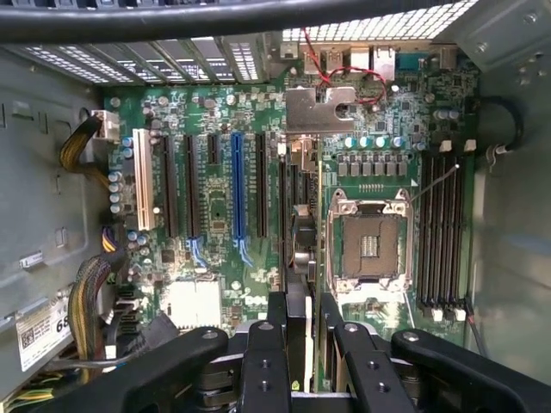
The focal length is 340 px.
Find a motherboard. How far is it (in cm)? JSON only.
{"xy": [217, 193], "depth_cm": 30.0}
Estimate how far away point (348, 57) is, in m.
0.266
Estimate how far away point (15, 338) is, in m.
0.203
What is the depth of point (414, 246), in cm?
30.4
